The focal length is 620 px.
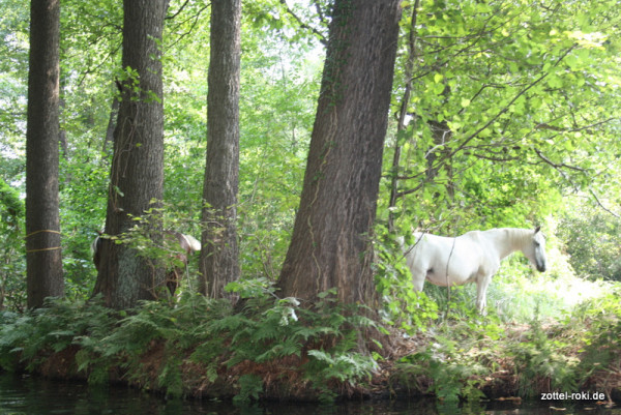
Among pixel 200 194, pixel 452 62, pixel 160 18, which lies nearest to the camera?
pixel 452 62

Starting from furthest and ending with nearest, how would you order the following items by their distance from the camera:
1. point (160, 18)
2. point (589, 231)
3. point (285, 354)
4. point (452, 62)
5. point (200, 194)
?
point (589, 231) → point (200, 194) → point (160, 18) → point (452, 62) → point (285, 354)

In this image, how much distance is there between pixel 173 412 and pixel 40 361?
3884mm

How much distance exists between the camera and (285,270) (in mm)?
7293

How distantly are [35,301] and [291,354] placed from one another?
5.61 metres

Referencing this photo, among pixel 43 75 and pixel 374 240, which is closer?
pixel 374 240

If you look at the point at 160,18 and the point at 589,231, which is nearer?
the point at 160,18

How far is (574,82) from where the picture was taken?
297 inches

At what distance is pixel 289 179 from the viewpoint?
35.7 feet

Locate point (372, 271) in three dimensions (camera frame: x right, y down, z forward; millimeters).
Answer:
(715, 745, 7191)

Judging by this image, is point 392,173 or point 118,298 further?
point 118,298

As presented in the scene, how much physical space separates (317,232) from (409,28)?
274 cm

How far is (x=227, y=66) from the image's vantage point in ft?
33.0

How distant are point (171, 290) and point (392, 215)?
4.17 meters

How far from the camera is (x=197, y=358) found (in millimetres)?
7004

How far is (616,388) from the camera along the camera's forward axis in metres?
6.18

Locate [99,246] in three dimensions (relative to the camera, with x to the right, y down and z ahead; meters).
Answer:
(-3.58, 0.67, 10.53)

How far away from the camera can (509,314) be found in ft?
34.9

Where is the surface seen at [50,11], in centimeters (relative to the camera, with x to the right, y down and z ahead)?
(-434, -326, 1032)

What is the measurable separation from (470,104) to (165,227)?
4.36 metres

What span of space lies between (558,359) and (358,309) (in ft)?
7.00

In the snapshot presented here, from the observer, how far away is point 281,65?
25.4 meters

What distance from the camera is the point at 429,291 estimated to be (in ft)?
36.7
